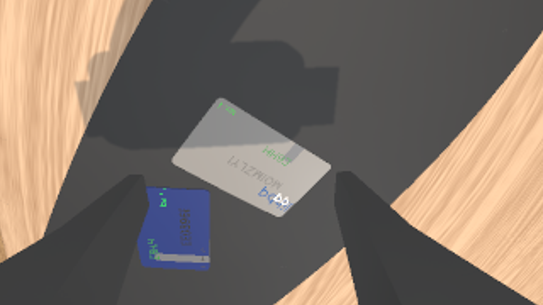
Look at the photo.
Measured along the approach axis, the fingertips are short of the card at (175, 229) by 8.0 cm.
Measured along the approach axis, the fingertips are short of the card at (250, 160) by 7.5 cm.
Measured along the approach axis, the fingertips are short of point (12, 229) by 7.1 cm.
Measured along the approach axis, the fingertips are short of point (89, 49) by 5.8 cm.
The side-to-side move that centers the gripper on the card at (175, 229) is 5.2 cm to the left.
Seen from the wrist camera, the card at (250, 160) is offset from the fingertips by 0.2 cm to the right.
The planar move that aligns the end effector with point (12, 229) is 19.4 cm to the left and 9.3 cm down.
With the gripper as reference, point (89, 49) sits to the left.
